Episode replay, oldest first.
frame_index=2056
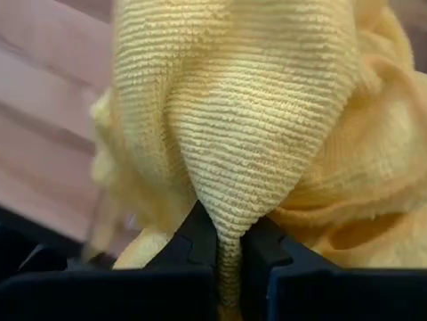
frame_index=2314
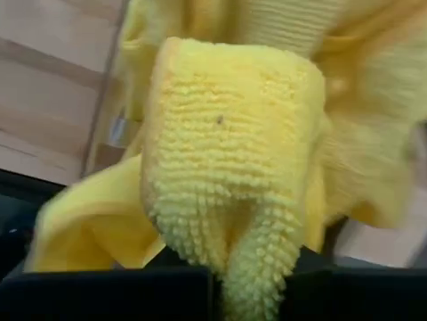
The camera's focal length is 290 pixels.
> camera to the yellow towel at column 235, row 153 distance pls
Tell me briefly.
Roughly 6.8 centimeters.
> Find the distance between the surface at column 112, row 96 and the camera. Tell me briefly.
Roughly 21.4 centimeters from the viewpoint.
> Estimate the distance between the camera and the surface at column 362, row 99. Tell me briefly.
12.6 centimeters, roughly.
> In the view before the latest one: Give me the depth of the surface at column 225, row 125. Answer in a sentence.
The depth is 8.0 centimeters.
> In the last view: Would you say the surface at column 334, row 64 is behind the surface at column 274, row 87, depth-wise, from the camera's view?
yes
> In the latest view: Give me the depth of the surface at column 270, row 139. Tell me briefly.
Somewhere near 7.1 centimeters.
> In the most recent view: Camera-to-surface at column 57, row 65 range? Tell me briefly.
19.9 centimeters from the camera.
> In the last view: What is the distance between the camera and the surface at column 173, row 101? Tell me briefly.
Roughly 7.3 centimeters.
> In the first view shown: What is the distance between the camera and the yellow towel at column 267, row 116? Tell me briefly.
Estimated at 7.8 centimeters.
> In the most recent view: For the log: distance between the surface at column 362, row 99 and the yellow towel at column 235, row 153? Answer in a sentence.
My estimate is 8.6 centimeters.
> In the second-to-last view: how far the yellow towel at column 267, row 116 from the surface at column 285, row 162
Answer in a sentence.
The distance is about 1.4 centimeters.
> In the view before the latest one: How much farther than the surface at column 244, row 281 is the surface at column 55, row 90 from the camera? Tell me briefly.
by 14.3 centimeters
